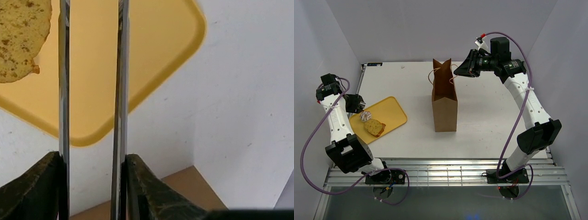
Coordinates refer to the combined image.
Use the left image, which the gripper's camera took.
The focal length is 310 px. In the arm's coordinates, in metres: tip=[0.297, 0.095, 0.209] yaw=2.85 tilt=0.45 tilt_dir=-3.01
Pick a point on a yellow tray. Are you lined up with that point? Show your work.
Yellow tray: at (152, 15)
Spot straight below the gripper: (19, 27)
Gap right in the picture ≈ 0.144 m
Gap up in the picture ≈ -0.018 m, after correcting for the viewing angle (in raw pixels, the point is above the landing spot)
Picture right, in the arm's axes = (cos(yaw), sin(yaw)) = (cos(2.85), sin(2.85)) = (-0.958, 0.287)
Picture up, in the arm's axes = (-sin(yaw), cos(yaw)) = (-0.287, -0.958)
Move = gap right × picture right + gap up × picture up = 0.144 × (-0.958, 0.287) + (-0.018) × (-0.287, -0.958) = (-0.133, 0.059) m
Goal = tip + move = (0.297, 0.095) + (-0.133, 0.059) = (0.164, 0.154) m
Length of the move = √((-0.133)² + 0.059²) = 0.145 m
Lined up (within 0.02 m)? 0.145 ≥ 0.02, so no
